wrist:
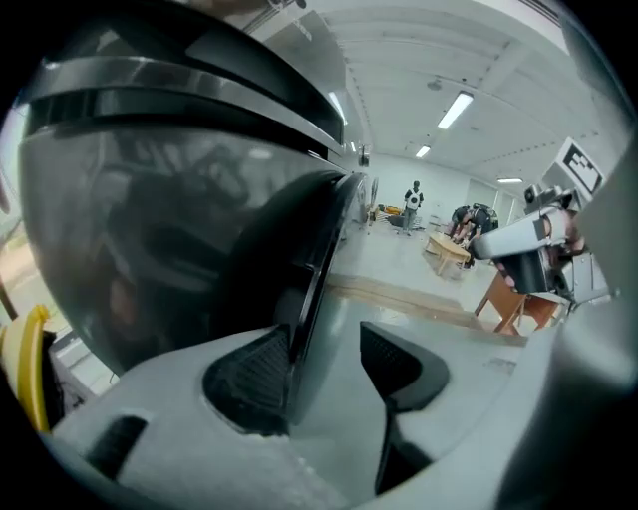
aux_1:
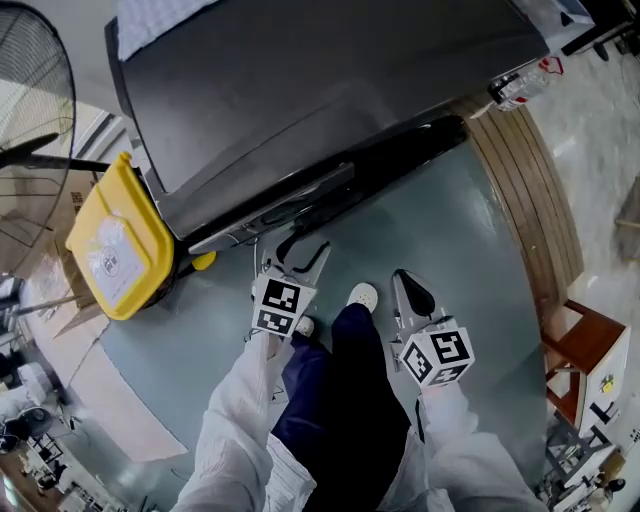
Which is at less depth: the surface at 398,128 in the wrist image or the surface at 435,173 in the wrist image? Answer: The surface at 398,128 in the wrist image is nearer the lens.
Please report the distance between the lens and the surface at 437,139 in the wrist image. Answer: I'd say 9.1 feet.
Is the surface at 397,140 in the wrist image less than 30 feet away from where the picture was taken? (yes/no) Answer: yes
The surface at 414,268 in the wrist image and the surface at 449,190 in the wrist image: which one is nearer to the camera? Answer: The surface at 414,268 in the wrist image, it seems.
